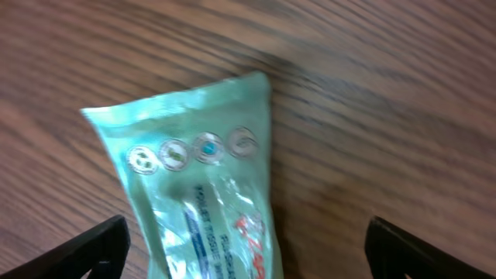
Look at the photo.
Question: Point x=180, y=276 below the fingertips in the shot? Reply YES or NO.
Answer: YES

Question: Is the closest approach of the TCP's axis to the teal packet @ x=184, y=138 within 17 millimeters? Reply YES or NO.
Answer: NO

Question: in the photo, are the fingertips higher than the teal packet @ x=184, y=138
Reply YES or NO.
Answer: NO

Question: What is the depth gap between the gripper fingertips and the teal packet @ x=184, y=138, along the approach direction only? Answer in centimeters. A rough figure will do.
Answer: approx. 3 centimeters

